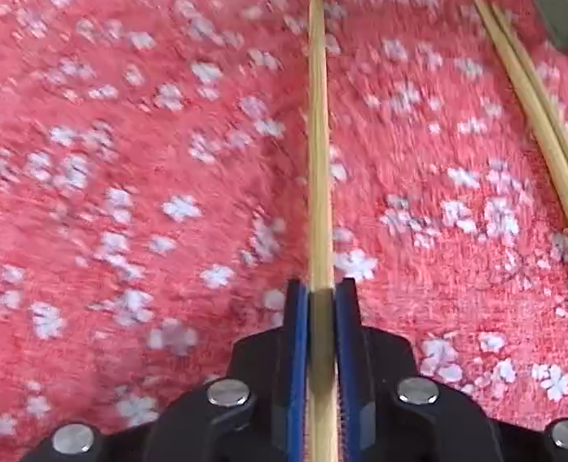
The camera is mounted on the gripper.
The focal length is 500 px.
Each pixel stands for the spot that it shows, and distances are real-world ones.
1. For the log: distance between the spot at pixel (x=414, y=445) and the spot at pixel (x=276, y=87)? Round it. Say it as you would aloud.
Fourteen centimetres
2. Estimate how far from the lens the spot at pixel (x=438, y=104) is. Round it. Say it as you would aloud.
Seventeen centimetres
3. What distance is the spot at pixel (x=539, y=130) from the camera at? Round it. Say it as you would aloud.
Sixteen centimetres
